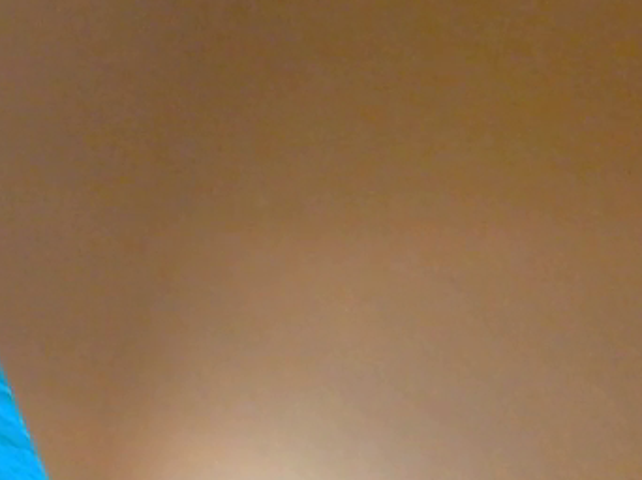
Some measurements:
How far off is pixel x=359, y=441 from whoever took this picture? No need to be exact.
The depth is 5 in.
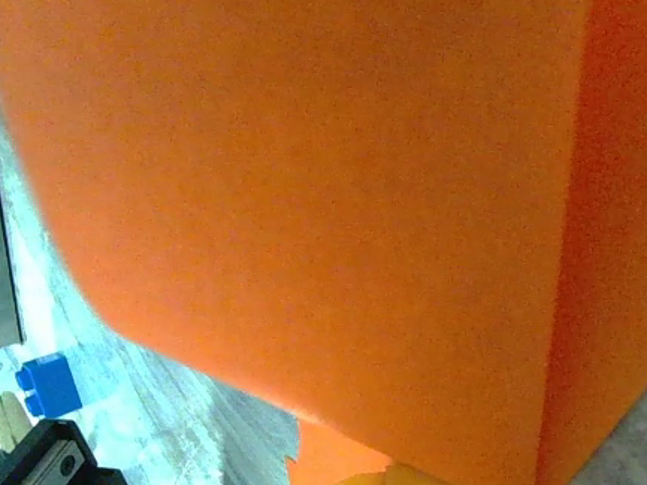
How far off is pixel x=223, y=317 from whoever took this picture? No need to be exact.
The depth is 5 in.
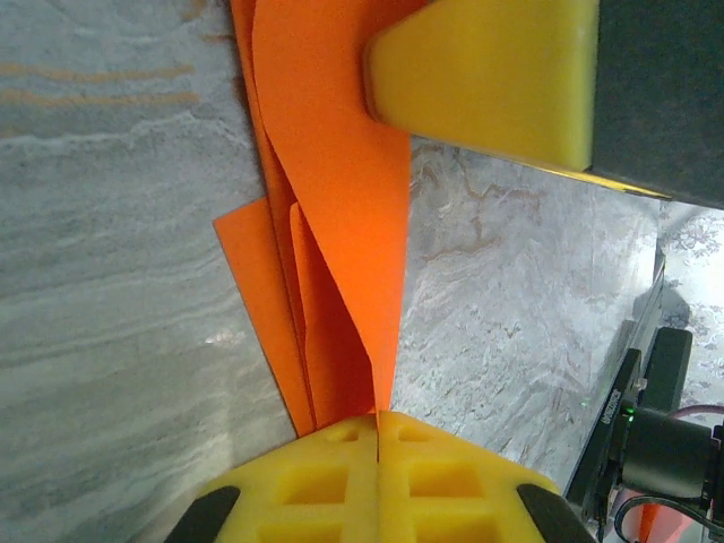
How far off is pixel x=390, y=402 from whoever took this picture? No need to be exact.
The depth is 4 in.
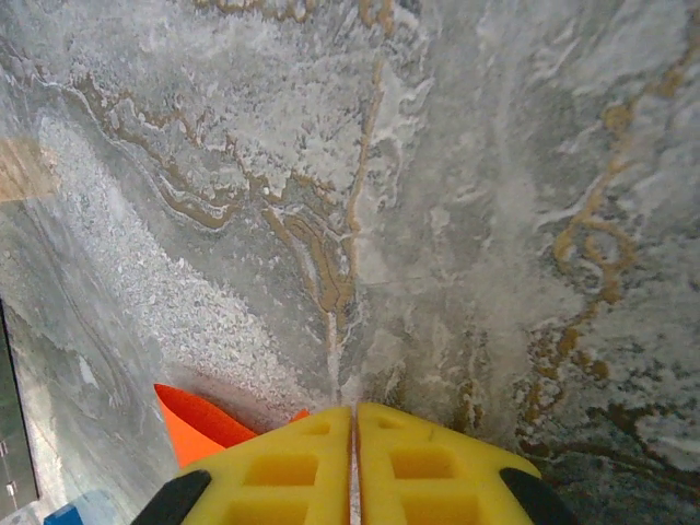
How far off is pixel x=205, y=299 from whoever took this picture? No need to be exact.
The depth is 5 in.
